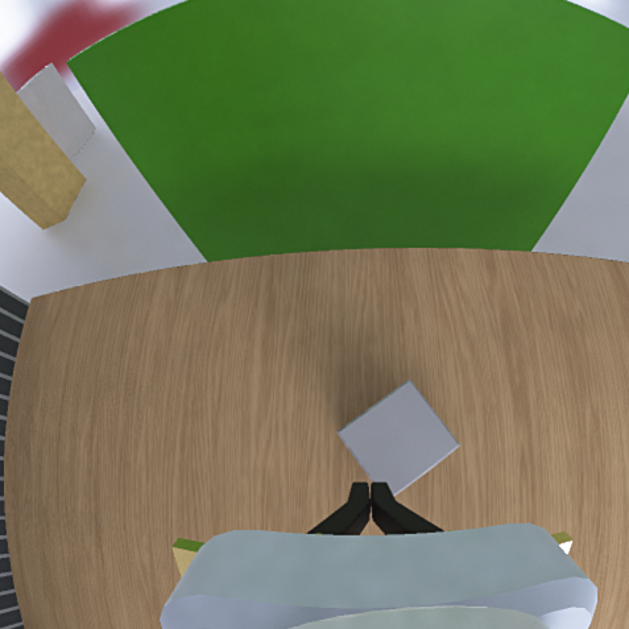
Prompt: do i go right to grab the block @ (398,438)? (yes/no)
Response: yes

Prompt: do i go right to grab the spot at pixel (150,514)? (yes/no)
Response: no

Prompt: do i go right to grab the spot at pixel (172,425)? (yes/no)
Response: no

